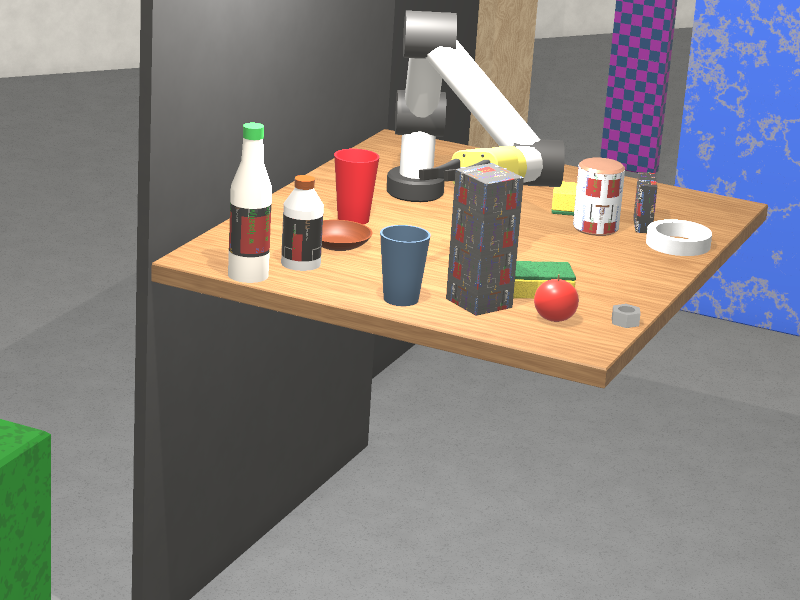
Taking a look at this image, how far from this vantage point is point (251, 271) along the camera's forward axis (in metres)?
3.07

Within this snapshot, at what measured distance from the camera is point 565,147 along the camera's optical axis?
5934 mm

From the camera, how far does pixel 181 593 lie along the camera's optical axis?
345.4cm

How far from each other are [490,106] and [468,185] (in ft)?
1.05

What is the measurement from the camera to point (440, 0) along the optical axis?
4264mm

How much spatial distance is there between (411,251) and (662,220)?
562mm

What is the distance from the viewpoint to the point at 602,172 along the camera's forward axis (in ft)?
10.88

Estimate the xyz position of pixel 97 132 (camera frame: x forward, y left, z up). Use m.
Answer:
(5.799, 0.835, 0.462)

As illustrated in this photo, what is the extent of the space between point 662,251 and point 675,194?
0.971 feet

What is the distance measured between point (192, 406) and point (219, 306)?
0.542ft

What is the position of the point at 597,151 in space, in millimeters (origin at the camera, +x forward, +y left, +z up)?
(5917, -556, 418)

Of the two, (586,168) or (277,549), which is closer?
(586,168)

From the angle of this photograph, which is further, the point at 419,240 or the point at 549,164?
the point at 549,164

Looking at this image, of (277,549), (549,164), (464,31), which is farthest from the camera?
(464,31)

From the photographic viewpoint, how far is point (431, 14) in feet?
10.72

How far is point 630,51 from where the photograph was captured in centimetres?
565.0

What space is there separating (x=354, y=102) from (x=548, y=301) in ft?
2.73

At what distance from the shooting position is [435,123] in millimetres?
3416

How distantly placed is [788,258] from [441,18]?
5.437ft

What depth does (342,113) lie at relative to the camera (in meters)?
3.64

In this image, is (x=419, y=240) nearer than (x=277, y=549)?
Yes

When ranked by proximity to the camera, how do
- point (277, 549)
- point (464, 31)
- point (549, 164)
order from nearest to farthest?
point (549, 164)
point (277, 549)
point (464, 31)

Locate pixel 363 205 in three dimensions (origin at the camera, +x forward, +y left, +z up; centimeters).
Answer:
(332.2, 5.8, 14.9)
